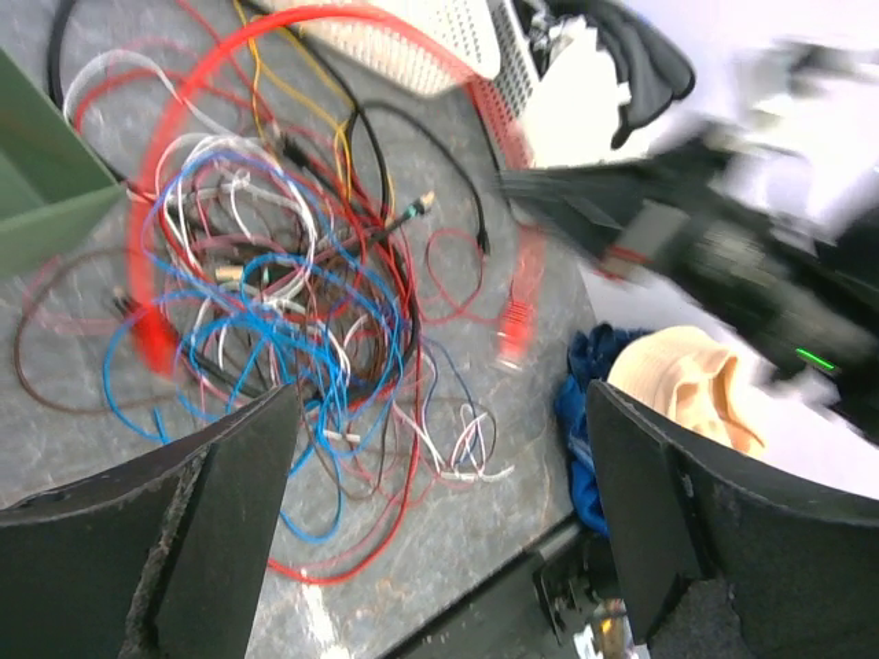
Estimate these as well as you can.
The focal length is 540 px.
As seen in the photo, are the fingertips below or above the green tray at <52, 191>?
Below
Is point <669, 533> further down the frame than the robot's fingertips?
Yes
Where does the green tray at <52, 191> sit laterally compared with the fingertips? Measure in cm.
Left: 20.2 cm
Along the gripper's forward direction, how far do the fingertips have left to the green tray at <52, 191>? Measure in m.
0.151 m
